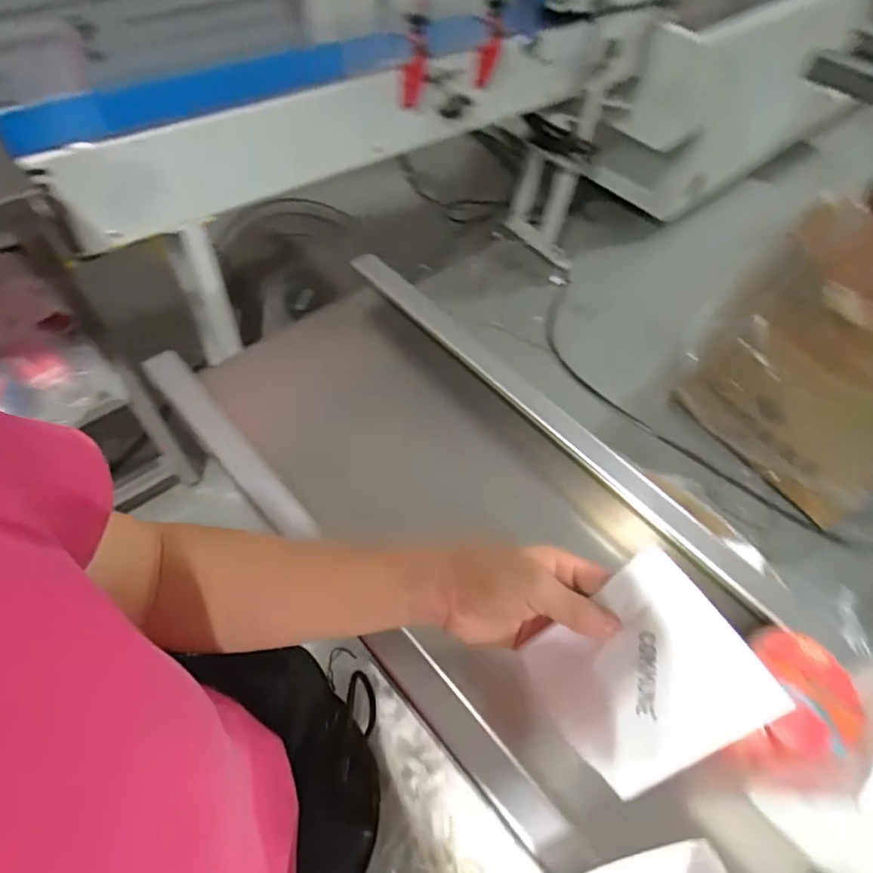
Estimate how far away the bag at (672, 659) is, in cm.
32.0
